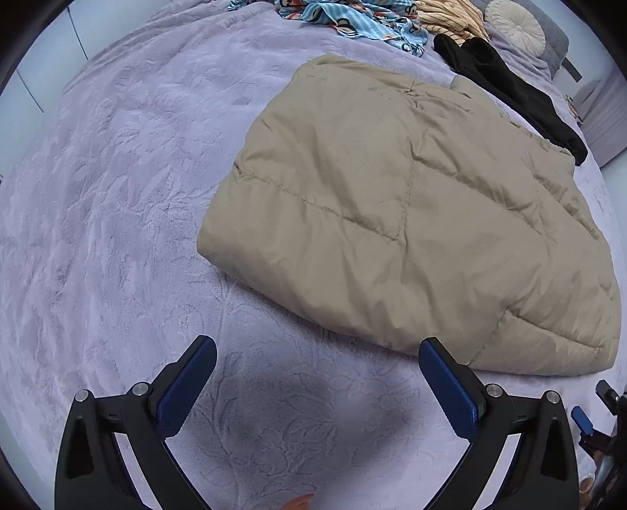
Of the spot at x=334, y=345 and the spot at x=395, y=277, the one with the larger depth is the spot at x=334, y=345.
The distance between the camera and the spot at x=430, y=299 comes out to 12.5 cm.
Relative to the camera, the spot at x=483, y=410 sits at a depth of 5.3 cm.
